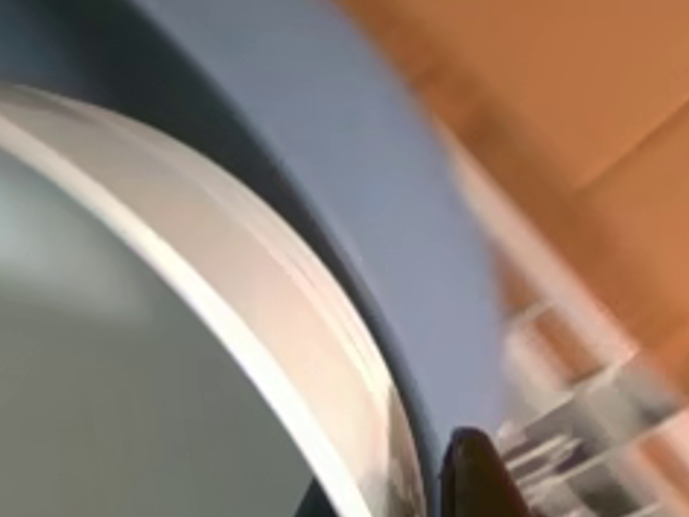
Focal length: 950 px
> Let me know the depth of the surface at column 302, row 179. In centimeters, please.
16.5 cm or so.
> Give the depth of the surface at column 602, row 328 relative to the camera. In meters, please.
Around 0.413 m.
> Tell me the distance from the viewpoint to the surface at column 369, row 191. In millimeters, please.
I'd say 173 mm.
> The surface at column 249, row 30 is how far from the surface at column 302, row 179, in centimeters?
roughly 3.1 cm
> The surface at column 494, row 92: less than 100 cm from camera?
Yes
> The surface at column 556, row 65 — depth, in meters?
I'd say 0.554 m.
